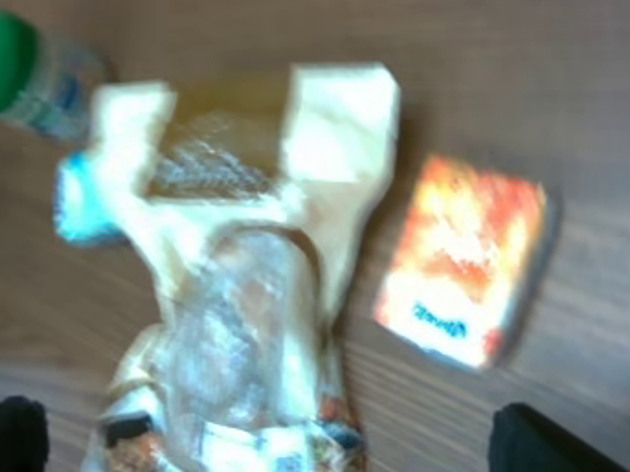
Measured from the orange packet, is the jar up or down in the camera frame? Answer: up
Would the fingertips undershoot the level of the jar were the gripper moved 60 cm forward along its axis? Answer: no
To back the gripper away from the jar along the image's horizontal axis, should it move left or right? Answer: right
From where the camera sits, is the orange packet closer or farther than the jar? Answer: closer
Tell me if the orange packet is on the right or left side of the gripper as shown in the photo. Answer: right
